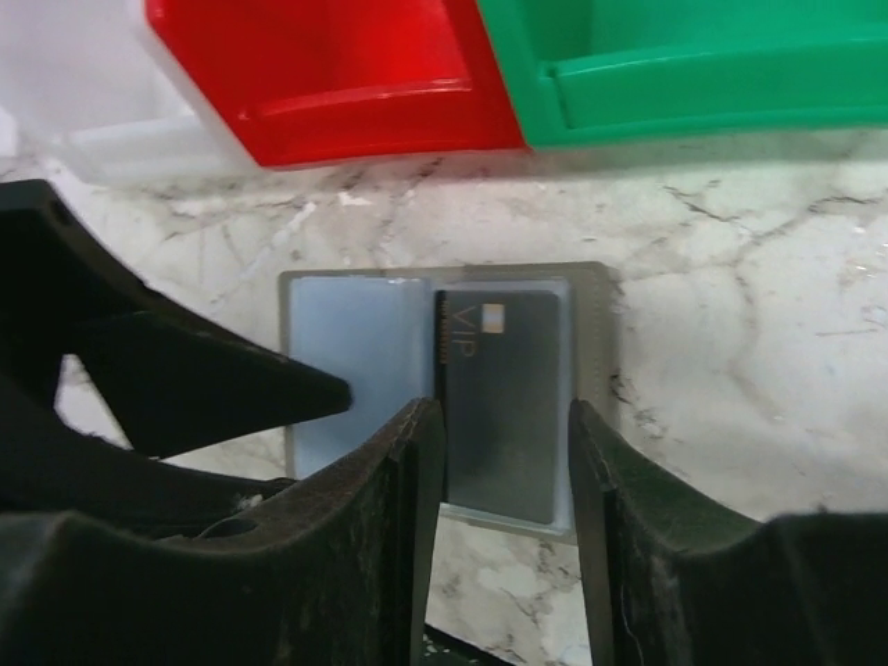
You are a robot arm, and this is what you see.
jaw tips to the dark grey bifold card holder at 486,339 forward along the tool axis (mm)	65
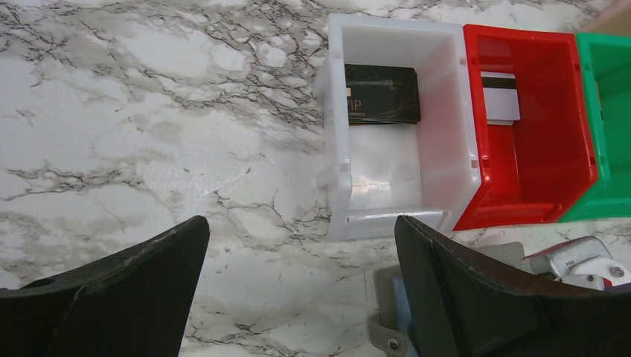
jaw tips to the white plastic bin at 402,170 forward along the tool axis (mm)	140
